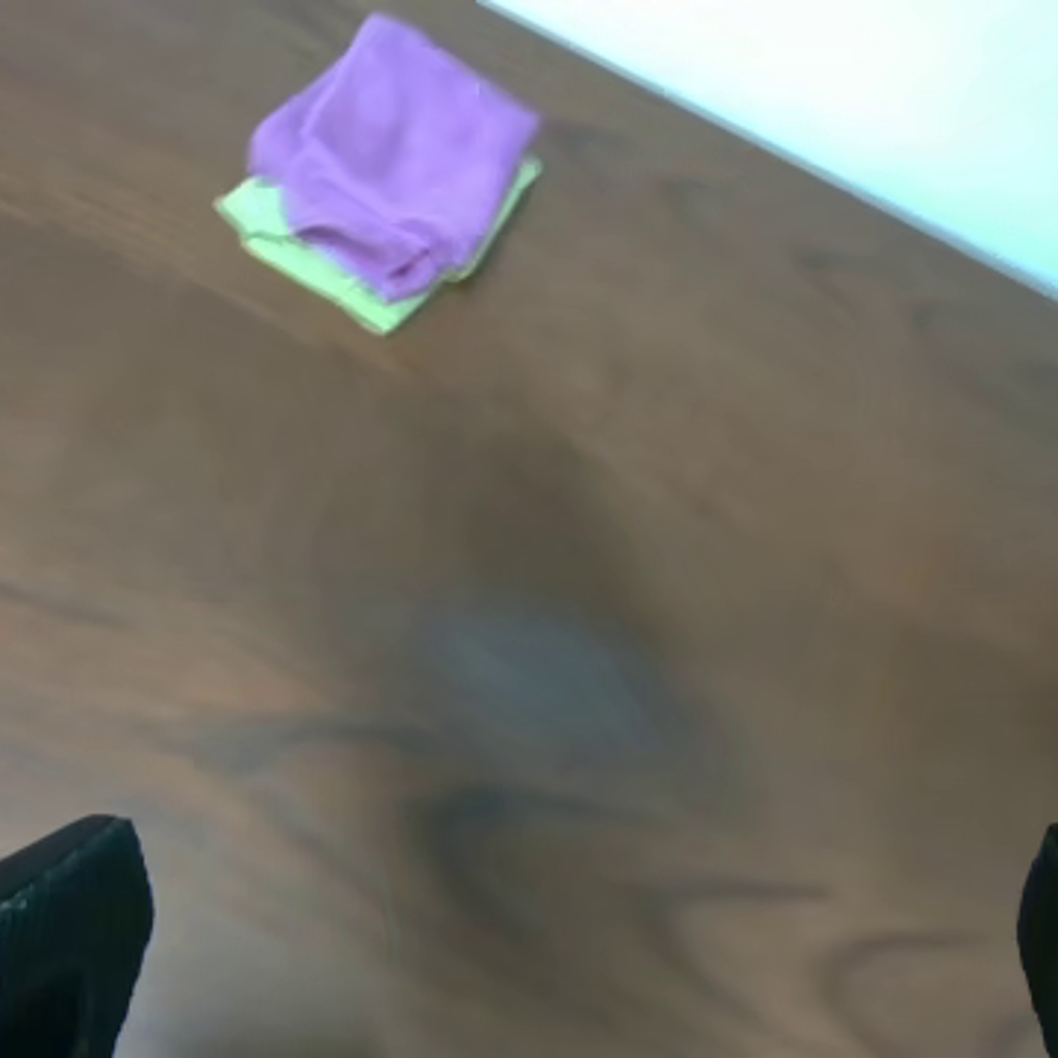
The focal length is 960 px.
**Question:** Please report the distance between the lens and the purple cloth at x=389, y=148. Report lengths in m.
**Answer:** 0.53 m

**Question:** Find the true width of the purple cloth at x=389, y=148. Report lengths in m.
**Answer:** 0.13 m

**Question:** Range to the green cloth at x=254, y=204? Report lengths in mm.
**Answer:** 535 mm

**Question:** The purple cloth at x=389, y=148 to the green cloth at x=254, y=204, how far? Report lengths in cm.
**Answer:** 8 cm

